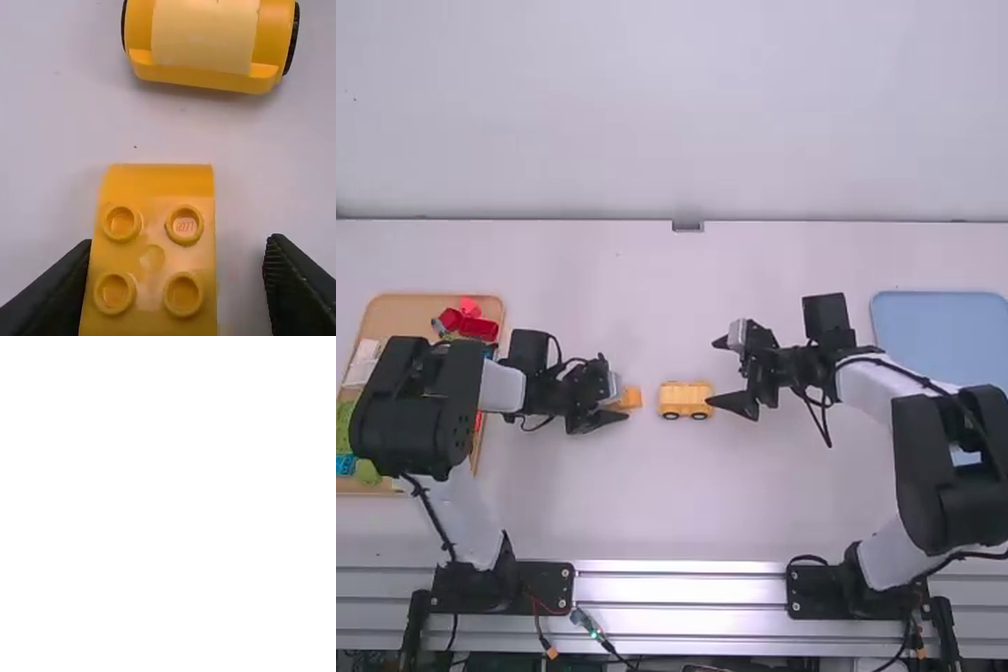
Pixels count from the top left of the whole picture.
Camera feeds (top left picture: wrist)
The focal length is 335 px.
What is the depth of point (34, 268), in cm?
10.3
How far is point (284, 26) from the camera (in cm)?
10.6
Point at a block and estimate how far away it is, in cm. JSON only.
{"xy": [152, 269], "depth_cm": 8.1}
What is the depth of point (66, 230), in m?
0.108
